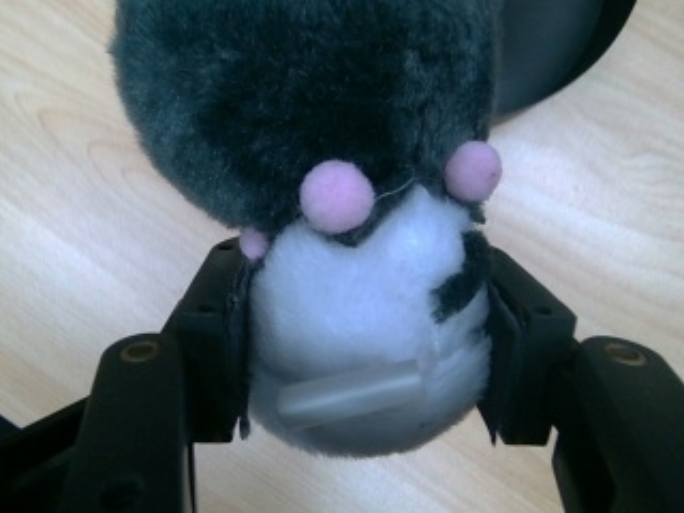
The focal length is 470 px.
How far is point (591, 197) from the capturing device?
235 millimetres

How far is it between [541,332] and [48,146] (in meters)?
0.242

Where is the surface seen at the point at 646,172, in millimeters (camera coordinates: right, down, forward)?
(149, -41, 235)

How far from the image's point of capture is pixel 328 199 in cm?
7.2

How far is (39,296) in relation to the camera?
0.740 ft

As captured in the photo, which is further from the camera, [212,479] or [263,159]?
[212,479]

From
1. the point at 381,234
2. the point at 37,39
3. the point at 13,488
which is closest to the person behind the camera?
the point at 13,488

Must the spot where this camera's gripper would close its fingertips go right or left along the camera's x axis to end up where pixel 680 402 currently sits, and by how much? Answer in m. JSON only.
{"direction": "right", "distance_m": 0.041}

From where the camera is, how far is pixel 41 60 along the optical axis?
0.222 metres

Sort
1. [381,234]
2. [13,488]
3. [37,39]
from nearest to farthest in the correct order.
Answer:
[13,488] < [381,234] < [37,39]

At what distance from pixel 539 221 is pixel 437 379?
17.7 centimetres

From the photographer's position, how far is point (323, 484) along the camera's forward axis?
0.765ft

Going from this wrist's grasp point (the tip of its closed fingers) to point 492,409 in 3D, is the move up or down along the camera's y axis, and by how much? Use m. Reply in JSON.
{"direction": "down", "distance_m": 0.022}

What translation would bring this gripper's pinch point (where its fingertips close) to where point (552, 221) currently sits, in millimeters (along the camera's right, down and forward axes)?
(101, -24, 122)

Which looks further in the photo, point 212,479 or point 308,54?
point 212,479

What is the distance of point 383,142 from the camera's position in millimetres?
78

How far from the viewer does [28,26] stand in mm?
222

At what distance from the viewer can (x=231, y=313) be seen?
0.080 meters

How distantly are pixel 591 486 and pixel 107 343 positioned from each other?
8.76 inches

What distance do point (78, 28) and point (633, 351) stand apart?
0.264 metres

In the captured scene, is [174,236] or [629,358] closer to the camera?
[629,358]

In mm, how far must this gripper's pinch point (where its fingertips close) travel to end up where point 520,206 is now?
151

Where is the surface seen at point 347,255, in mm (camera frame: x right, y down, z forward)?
(1, 0, 79)

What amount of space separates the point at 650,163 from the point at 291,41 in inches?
8.98

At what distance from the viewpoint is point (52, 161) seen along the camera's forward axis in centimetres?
22.4

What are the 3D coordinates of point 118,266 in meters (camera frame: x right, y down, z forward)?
(-0.112, 0.005, 0.227)

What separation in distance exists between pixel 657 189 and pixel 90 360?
0.966 feet
